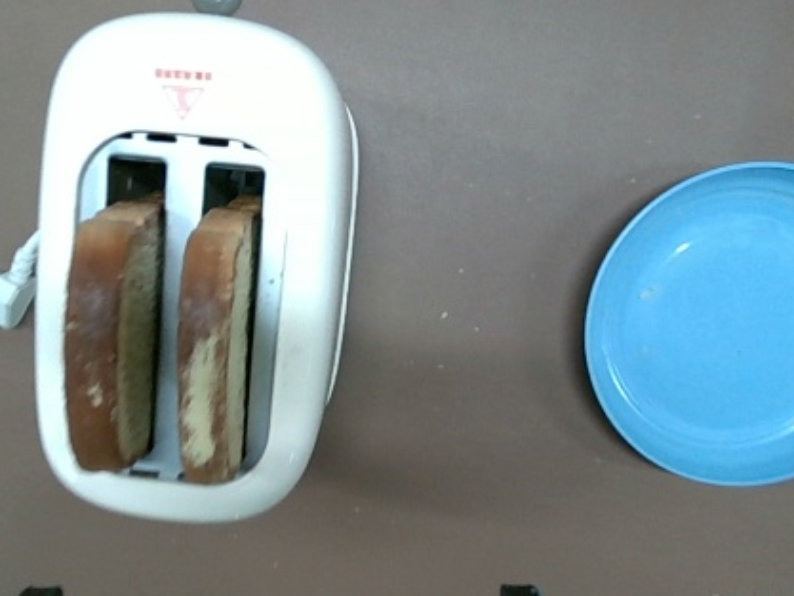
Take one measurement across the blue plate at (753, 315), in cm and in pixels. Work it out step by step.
Actual size ≈ 19.8 cm
Edges: (752, 164), (752, 484)
Size in the image = 484 - 164 = 320 px
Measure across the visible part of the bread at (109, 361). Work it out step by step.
Actual size ≈ 10.3 cm
Edges: (104, 470), (118, 204)
Size in the image = sqrt((118 - 104)^2 + (470 - 204)^2) = 266 px
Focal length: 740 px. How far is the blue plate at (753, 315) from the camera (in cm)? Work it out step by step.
Depth = focal length * actual size / size in the image = 740 * 19.8 / 320 = 45.8 cm
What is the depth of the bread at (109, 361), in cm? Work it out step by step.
Depth = focal length * actual size / size in the image = 740 * 10.3 / 266 = 28.7 cm
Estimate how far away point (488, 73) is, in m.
0.45
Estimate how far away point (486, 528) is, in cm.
49.2
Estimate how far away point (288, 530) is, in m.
0.50
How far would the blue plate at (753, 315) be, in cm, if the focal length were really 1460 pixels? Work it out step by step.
Depth = focal length * actual size / size in the image = 1460 * 19.8 / 320 = 90.3 cm
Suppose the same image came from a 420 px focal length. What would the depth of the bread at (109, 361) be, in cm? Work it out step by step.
Depth = focal length * actual size / size in the image = 420 * 10.3 / 266 = 16.3 cm
